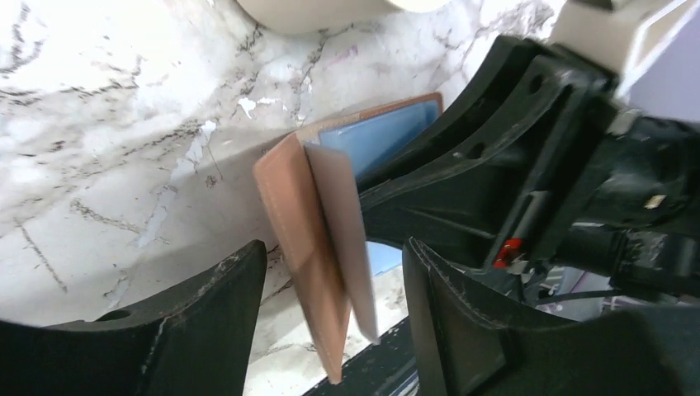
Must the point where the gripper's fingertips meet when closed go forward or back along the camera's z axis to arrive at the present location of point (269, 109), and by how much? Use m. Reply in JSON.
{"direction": "forward", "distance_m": 0.022}

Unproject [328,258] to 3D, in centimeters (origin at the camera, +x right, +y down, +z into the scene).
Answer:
(-1.1, 2.6, 16.8)

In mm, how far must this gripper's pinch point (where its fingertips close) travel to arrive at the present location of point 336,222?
17

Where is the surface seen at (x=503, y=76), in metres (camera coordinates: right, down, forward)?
(0.069, -0.058, 0.163)

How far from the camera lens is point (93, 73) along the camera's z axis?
12.5 cm

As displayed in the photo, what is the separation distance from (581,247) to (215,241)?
39.3 centimetres

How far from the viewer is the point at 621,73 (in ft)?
0.428

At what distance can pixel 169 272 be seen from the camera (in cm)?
15.5

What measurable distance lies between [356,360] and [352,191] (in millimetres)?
153

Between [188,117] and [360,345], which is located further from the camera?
[360,345]

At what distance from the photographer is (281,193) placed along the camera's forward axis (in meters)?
0.134

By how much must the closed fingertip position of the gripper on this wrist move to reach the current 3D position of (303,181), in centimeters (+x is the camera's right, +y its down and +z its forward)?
(-1.4, -2.8, 0.5)

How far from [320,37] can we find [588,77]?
12.1 cm

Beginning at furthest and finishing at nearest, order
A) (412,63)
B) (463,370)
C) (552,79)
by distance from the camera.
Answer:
(412,63) → (552,79) → (463,370)

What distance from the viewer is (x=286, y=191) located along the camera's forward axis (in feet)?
0.452

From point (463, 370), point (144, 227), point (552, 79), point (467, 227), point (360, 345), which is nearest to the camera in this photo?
point (463, 370)

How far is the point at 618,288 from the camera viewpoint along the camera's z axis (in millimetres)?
370

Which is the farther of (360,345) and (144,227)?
(360,345)

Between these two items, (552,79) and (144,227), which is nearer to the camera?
(552,79)

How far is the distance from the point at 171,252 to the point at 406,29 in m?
0.181

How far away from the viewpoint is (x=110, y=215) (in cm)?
13.7

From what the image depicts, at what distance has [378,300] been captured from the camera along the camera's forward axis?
9.94 inches

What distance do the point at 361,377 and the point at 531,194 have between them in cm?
18.1

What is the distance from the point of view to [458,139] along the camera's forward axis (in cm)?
17.8

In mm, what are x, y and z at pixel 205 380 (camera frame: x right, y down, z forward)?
(-35, 43, 85)

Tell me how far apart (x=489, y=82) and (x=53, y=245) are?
7.45 inches

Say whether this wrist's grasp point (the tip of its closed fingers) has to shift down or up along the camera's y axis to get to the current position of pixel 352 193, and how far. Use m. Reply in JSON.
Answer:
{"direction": "up", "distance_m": 0.022}
